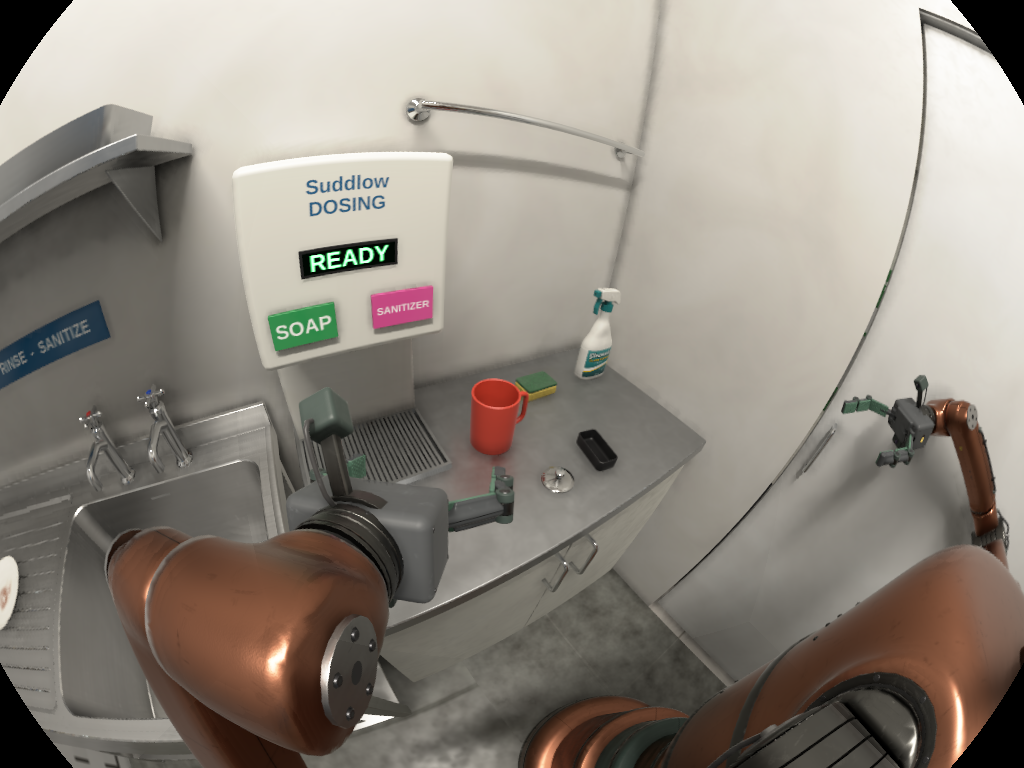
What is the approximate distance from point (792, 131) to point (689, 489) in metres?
1.043

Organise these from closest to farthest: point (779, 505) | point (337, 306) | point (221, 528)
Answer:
point (337, 306), point (221, 528), point (779, 505)

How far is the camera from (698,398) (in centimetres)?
90.1

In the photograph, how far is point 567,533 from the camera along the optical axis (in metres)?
0.581

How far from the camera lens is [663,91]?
67.4 cm

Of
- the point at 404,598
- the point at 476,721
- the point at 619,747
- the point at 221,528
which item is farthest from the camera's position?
the point at 476,721

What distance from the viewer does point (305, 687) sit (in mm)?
61

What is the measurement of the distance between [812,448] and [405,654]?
42.75 inches

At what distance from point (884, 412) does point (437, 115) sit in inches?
41.35

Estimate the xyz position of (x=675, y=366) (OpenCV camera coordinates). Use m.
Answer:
(0.475, -0.051, 0.945)

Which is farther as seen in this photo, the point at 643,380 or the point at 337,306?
the point at 643,380

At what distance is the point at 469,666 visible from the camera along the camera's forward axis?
984 millimetres

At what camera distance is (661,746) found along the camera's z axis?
383mm

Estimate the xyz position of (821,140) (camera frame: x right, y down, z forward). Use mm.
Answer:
(668, -525, 411)

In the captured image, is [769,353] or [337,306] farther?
[769,353]

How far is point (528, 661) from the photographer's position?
102.3 centimetres

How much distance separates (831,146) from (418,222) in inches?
33.68

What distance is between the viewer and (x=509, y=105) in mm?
580

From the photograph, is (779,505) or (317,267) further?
(779,505)

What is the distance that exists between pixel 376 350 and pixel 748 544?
46.25 inches

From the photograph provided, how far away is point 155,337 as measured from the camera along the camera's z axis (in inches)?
16.51

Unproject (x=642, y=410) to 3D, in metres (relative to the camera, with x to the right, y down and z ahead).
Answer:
(0.354, 0.072, 0.909)

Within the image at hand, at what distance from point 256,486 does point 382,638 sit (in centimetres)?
71.7
